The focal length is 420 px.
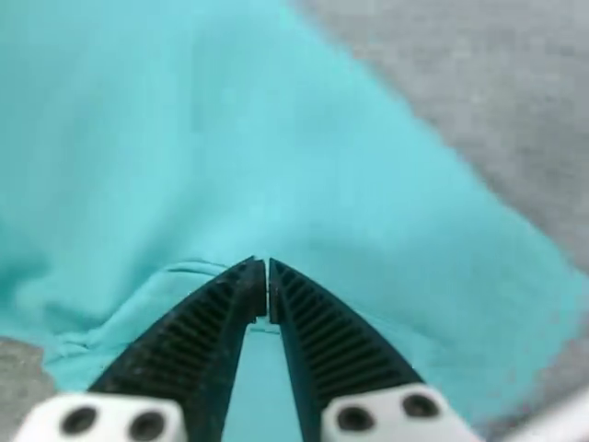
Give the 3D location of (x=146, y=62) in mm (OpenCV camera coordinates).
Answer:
(-45, -48, 132)

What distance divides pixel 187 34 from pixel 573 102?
131 millimetres

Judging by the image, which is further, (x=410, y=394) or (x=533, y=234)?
(x=533, y=234)

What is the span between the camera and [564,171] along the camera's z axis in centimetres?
15.0

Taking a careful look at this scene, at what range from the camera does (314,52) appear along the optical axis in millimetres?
134

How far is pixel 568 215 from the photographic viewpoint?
155 mm

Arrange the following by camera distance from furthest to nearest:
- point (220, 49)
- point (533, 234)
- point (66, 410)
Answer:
point (533, 234) > point (220, 49) > point (66, 410)

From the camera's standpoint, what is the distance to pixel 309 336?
0.324 feet

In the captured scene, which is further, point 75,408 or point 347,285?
point 347,285

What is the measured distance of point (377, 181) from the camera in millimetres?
147

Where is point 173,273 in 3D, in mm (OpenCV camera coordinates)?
(-40, 20, 144)

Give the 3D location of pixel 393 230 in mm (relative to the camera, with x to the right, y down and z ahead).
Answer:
(38, 5, 151)

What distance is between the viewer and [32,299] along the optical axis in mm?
143

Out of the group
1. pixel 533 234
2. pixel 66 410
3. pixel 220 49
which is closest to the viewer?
pixel 66 410

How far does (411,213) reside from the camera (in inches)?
5.92

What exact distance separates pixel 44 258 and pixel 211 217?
0.188 ft

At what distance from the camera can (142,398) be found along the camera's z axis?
0.08 meters

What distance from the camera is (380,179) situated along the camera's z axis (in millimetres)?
147

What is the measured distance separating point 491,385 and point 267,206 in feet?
0.39

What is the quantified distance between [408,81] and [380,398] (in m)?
0.10

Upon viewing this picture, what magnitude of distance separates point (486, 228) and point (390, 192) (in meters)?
0.04

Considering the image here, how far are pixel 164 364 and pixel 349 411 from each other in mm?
39

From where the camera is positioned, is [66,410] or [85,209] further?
[85,209]
